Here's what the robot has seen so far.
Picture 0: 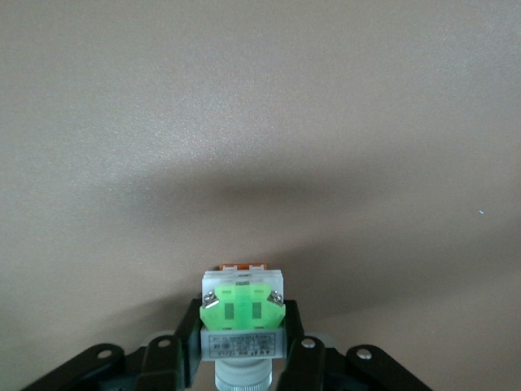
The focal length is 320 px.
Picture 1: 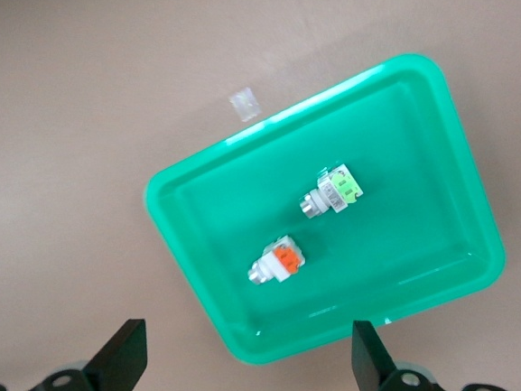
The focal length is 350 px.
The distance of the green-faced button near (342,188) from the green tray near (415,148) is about 0.092 m.
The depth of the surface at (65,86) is 0.395 m.
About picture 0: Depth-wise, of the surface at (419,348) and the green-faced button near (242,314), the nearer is the green-faced button near (242,314).
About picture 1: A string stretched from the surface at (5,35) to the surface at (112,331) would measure 0.376 m.
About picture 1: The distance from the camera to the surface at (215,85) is 0.374 m.
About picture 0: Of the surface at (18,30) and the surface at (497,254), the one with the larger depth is the surface at (497,254).
